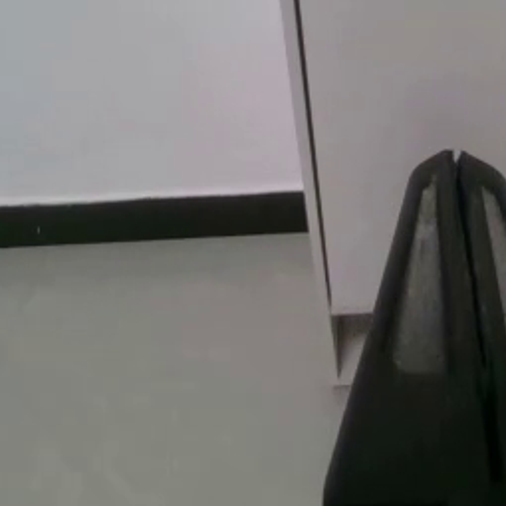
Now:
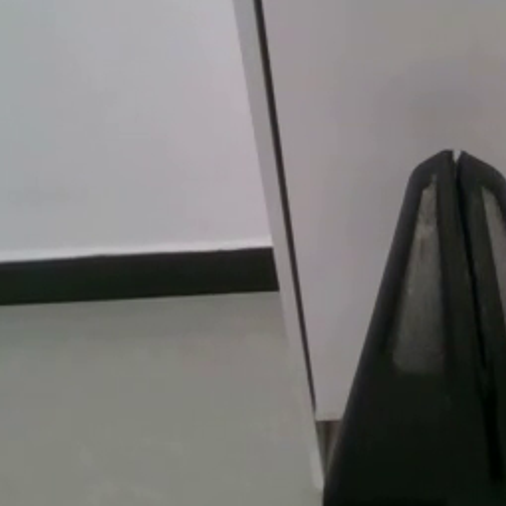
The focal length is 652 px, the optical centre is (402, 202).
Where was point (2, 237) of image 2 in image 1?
[60, 181]
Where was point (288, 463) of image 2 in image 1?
[308, 367]
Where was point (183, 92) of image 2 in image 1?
[218, 50]
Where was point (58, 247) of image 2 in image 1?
[107, 191]
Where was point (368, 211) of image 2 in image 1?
[377, 116]
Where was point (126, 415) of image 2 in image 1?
[168, 331]
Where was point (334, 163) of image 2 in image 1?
[352, 75]
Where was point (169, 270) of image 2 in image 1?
[202, 212]
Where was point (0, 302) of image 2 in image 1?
[55, 242]
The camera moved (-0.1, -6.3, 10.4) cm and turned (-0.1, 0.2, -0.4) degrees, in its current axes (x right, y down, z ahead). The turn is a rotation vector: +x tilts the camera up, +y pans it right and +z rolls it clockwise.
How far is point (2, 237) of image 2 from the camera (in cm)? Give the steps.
In image 1: (60, 181)
Lens distortion: small
Without the rotation = (60, 181) rotated by (0.1, -0.2, 0.4) degrees = (57, 177)
Disparity in y = 177 - 237 = -60 px
Pixels from centre = 177 - 202 = -25 px
Depth = (focal length * move down - pixels from centre * move ahead) / disparity = (652 * (-6.3) - (-25) * 10.4) / (-60) = (-4107.6 - (-260)) / (-60) = -3847.6 / (-60) = 64.1 cm
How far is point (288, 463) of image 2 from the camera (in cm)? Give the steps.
In image 1: (308, 367)
Lens distortion: small
Without the rotation = (308, 367) rotated by (0.1, -0.2, 0.4) degrees = (305, 365)
Disparity in y = 365 - 463 = -98 px
Pixels from centre = 365 - 202 = 163 px
Depth = (focal length * move down - pixels from centre * move ahead) / disparity = (652 * (-6.3) - 163 * 10.4) / (-98) = (-4107.6 - 1695.2) / (-98) = -5802.8 / (-98) = 59.2 cm
